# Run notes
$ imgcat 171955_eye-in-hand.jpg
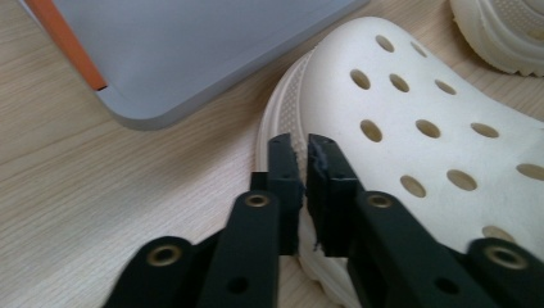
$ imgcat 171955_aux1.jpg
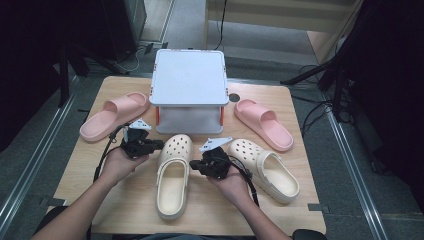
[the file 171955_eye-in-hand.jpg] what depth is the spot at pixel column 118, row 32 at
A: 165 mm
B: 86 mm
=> A
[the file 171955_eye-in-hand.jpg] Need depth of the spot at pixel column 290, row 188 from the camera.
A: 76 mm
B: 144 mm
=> A
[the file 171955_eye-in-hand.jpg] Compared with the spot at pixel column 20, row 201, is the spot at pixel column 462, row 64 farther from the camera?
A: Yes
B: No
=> A
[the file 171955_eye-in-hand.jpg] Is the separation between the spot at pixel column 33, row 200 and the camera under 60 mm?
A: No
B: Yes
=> A
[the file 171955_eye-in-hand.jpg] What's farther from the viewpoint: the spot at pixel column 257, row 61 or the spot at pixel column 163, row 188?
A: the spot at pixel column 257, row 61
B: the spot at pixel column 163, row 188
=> A
